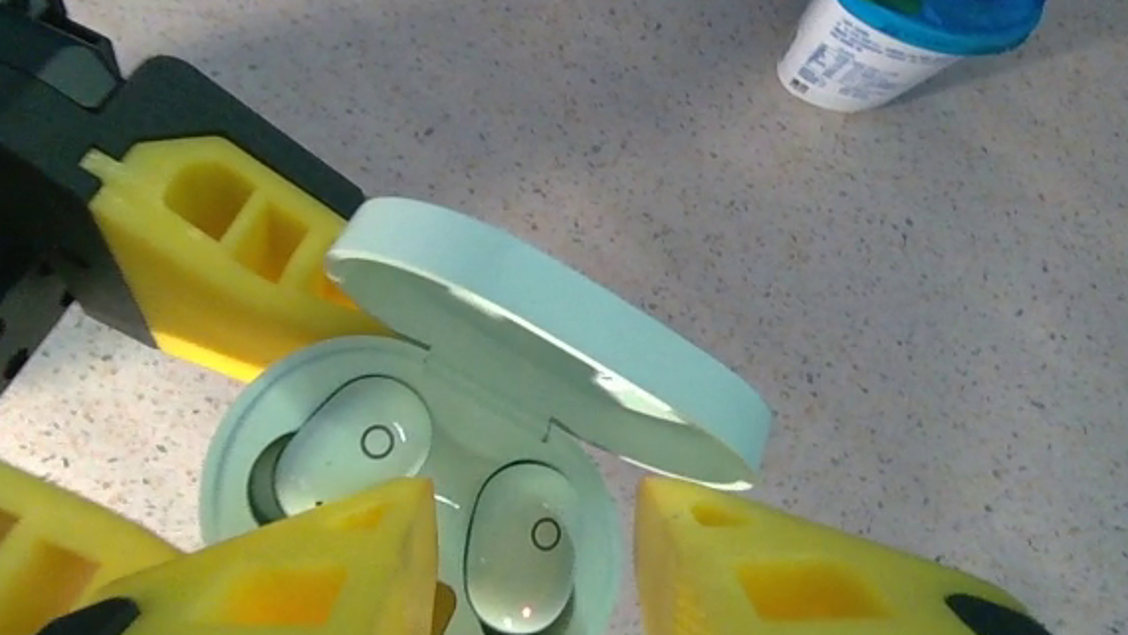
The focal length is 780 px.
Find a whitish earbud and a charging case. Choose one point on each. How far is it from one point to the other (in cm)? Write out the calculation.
Whitish earbud: at (518, 556), depth ≈ 10.4 cm
Charging case: at (528, 364), depth ≈ 11.2 cm
Offset across the image ≈ 2.4 cm
Depth offset = 11.2 - 10.4 = 0.8 cm
Distance = √(offset across the image² + depth offset²) = √(2.4² + 0.8²) = 2.5 cm
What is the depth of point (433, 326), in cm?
10.9
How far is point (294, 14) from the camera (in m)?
0.404
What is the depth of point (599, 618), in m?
0.106
